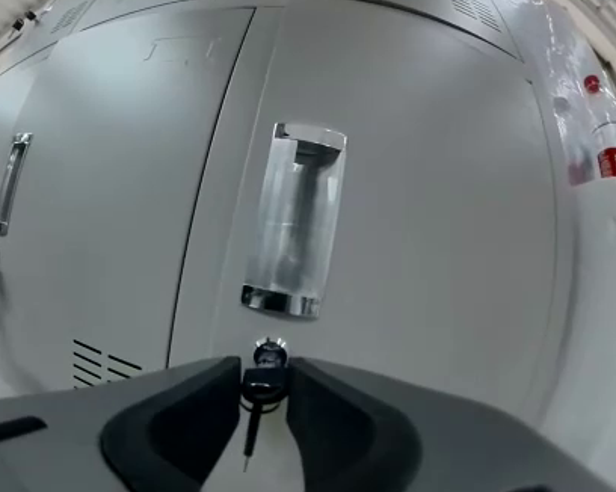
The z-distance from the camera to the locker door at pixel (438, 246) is 5.6 in.
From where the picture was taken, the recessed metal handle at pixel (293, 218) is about 5.3 in away.
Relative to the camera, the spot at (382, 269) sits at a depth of 5.4 in.
